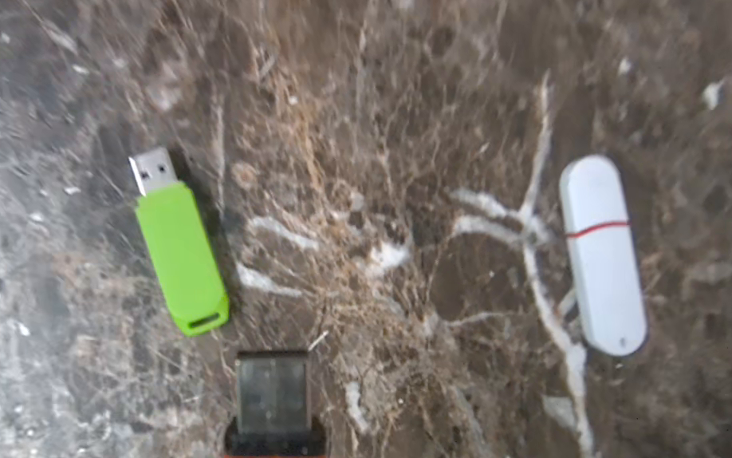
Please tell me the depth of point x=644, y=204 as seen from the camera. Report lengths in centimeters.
19.7

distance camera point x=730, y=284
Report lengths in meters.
0.203

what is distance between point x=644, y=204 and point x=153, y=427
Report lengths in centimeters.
17.7

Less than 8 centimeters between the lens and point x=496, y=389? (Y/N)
N

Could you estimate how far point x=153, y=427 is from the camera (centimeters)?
16.6

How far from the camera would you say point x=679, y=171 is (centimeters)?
20.0

